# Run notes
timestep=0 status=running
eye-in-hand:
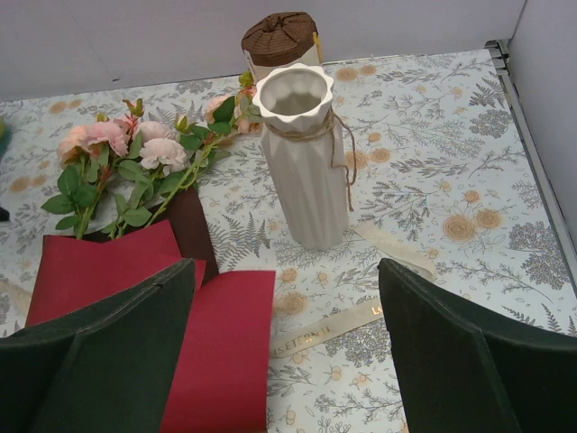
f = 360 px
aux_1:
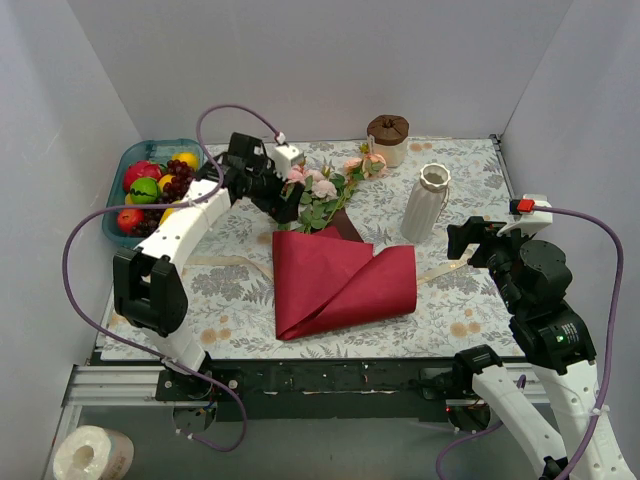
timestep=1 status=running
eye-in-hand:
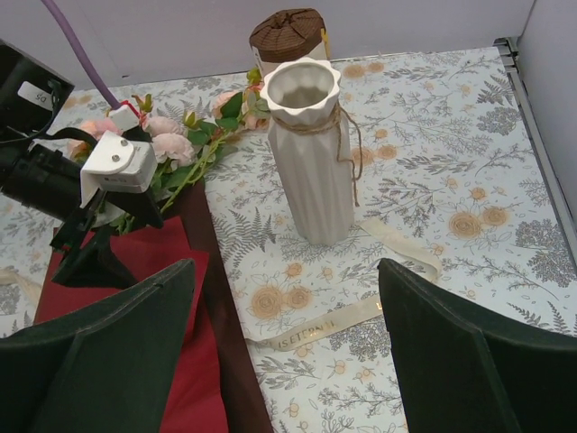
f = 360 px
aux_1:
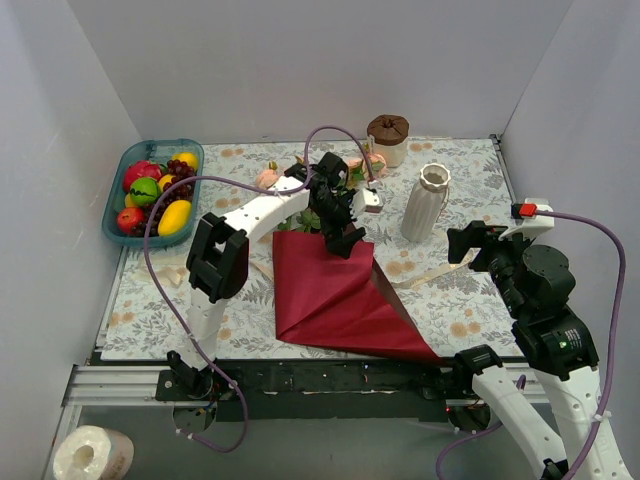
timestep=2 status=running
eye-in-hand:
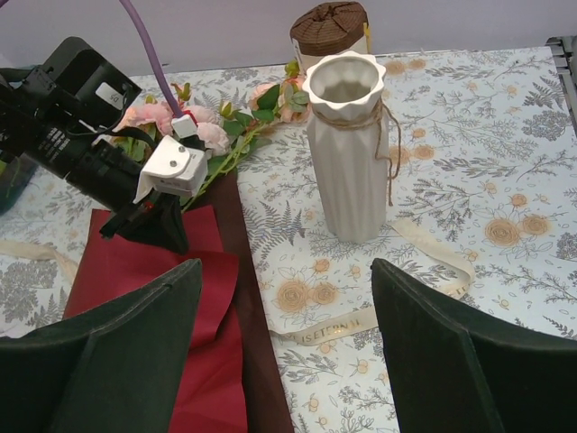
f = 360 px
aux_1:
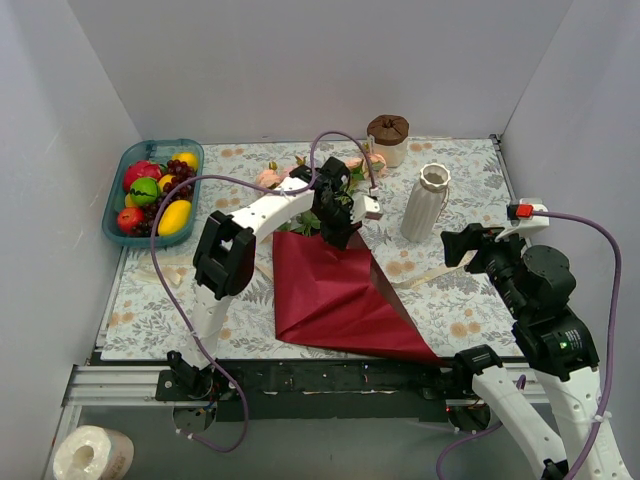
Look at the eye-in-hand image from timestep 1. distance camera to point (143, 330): 0.097 m.
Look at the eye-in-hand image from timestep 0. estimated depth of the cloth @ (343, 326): 0.426 m.
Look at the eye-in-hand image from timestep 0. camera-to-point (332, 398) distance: 0.392 m.
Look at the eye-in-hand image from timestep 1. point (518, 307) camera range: 0.405 m.
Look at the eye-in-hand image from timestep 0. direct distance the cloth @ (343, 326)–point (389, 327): 0.307 m.
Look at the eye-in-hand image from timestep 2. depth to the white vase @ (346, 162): 0.333 m.
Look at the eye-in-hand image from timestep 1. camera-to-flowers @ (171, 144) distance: 0.561 m.
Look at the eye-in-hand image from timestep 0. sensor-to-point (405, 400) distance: 0.115 m.
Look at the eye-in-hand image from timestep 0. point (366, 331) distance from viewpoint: 0.422 m.
